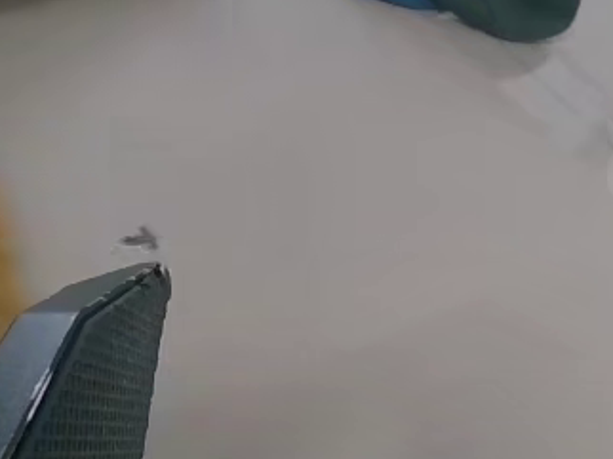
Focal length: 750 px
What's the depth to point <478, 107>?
30.0 cm

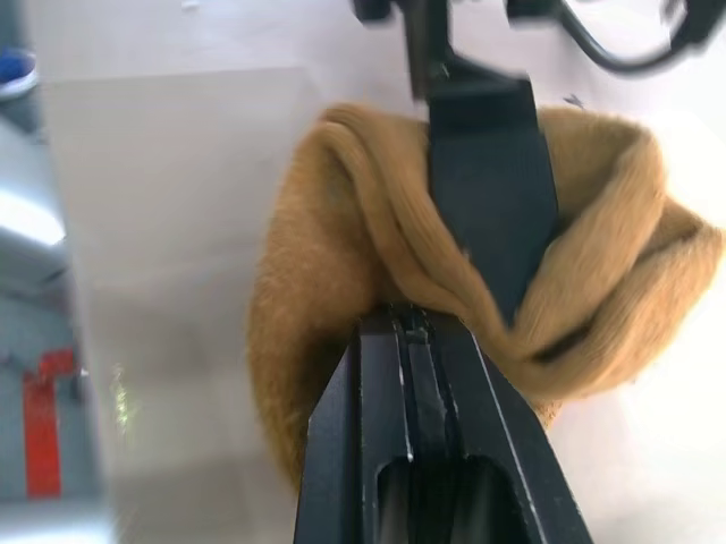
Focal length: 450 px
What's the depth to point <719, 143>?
19.0 cm

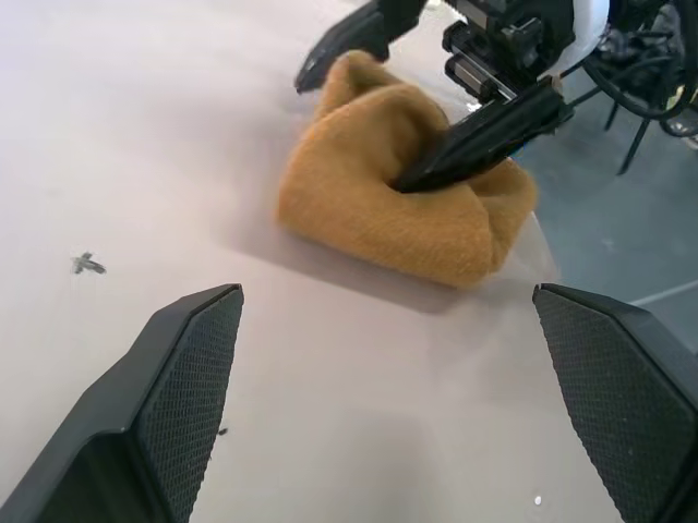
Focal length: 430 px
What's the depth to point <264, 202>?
15.7 cm

